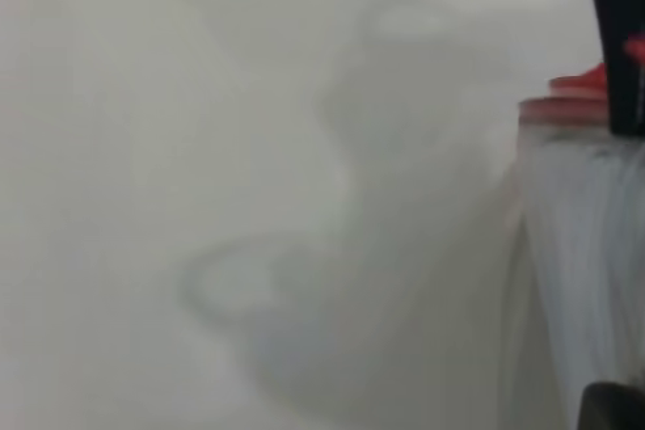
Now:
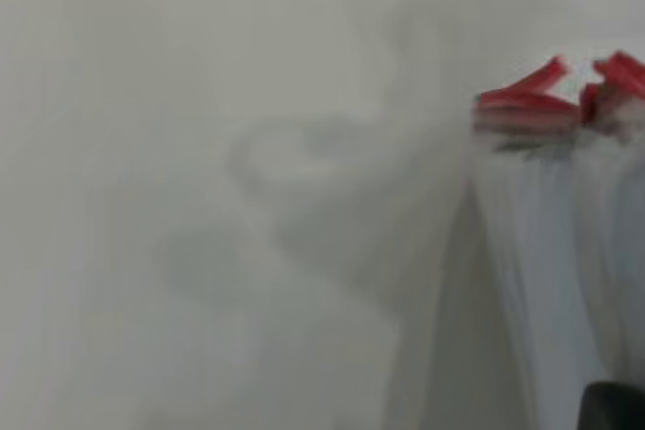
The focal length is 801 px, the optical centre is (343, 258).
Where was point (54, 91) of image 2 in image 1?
[1, 210]
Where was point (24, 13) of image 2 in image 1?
out of view
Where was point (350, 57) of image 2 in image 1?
[305, 140]
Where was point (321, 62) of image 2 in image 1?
[276, 149]
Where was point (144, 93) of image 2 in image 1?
[95, 203]
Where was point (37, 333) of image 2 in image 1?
out of view
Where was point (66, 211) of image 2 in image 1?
[20, 341]
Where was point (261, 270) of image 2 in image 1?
[228, 385]
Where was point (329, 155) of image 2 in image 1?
[291, 249]
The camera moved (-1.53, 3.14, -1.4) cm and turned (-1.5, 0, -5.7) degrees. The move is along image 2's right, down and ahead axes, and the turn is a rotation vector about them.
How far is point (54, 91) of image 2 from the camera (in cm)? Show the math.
Match in image 1: (1, 210)
Lens distortion: small
With the camera's turn undone = (1, 210) rotated by (1.5, 0, 5.7) degrees = (8, 155)
Shift in y = 155 - 91 = 64 px
Pixels from centre = 155 - 258 = -103 px
Depth = (focal length * move down - pixels from centre * move ahead) / shift = (801 * 3.14 - (-103) * (-1.4)) / 64 = (2515.14 - 144.2) / 64 = 2370.94 / 64 = 37.0 cm
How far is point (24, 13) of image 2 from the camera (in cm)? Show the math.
Match in image 1: out of view, so can't triangulate
Depth ≈ 39.4 cm
